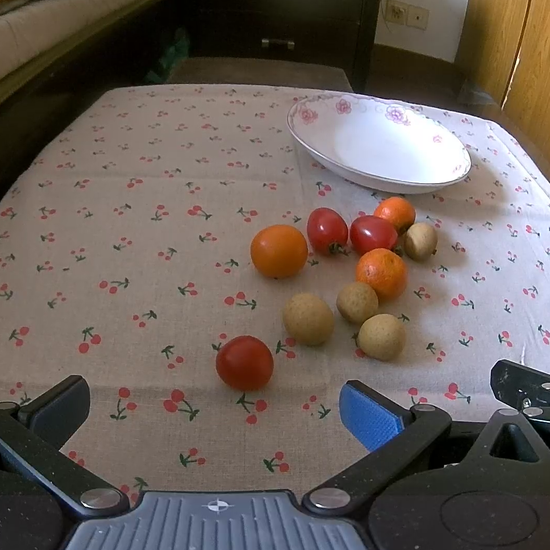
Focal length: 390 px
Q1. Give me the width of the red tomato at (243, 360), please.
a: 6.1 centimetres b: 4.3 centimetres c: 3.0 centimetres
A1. c

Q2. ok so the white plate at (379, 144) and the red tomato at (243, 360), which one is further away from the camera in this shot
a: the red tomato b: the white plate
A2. b

